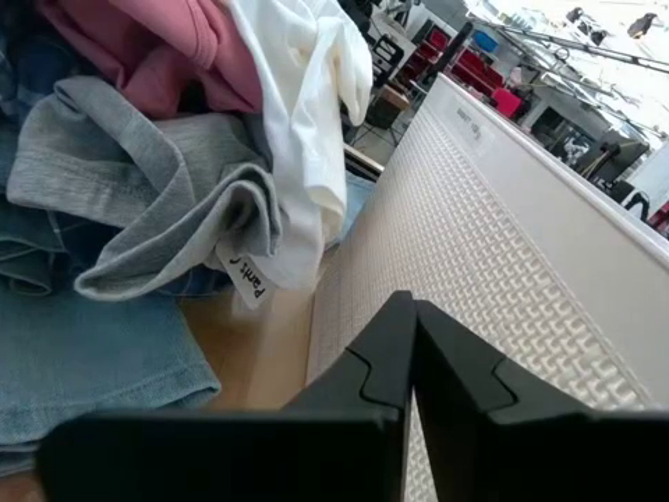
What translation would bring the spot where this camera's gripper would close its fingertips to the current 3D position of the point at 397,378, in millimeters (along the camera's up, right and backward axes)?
(0, -8, 42)

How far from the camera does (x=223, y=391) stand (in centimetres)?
27.8

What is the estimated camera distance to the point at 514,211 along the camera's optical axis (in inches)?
6.63

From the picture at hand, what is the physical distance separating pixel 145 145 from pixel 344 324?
161mm

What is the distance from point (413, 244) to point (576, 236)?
11.6cm

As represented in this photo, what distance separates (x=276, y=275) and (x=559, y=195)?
5.35 inches

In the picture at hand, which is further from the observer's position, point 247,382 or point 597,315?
point 247,382

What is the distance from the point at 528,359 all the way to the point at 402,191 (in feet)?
0.630

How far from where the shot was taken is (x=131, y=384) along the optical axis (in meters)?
0.221

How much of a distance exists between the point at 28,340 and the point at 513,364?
21.8 cm

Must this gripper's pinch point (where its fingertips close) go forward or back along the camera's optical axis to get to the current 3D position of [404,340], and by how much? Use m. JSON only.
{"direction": "back", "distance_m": 0.029}

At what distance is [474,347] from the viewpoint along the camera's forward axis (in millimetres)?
76

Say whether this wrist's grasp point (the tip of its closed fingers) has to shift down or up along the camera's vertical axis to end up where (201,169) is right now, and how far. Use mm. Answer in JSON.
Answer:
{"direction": "up", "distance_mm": 55}

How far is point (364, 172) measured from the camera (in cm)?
76.5

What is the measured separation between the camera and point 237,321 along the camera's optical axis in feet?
1.085

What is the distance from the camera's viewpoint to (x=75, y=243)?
0.751 ft

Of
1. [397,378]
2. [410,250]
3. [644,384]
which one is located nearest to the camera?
[397,378]

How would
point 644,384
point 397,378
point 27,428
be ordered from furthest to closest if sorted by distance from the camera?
point 27,428 > point 644,384 > point 397,378

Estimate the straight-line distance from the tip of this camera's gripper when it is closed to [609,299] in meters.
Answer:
0.054

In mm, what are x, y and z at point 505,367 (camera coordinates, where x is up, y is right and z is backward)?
(-18, 27, -69)

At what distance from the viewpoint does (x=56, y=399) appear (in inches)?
7.51

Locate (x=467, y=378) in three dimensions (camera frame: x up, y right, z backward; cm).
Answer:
(-1.9, 2.0, -6.5)

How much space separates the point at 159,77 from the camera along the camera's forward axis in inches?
8.10

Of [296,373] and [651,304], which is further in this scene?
[296,373]

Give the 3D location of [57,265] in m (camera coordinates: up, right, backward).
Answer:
(-0.008, -0.142, -0.240)

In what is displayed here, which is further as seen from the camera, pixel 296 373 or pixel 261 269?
pixel 296 373

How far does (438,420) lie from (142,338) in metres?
0.207
